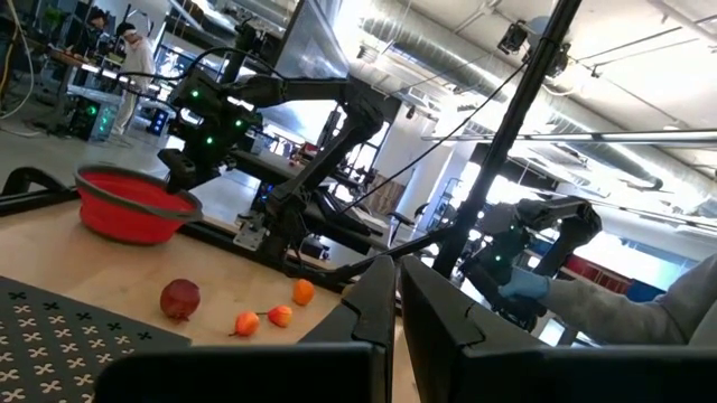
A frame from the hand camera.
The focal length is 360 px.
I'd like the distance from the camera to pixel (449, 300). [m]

Pixel (449, 300) sits about 0.075 m away.

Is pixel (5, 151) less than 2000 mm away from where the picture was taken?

No

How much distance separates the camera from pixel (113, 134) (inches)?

It's 191.5 in away.

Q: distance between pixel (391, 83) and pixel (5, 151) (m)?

Best guess: 4.357 m.

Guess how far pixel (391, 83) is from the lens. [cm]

Roughly 535.5 cm.

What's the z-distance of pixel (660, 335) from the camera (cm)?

50.0 cm.

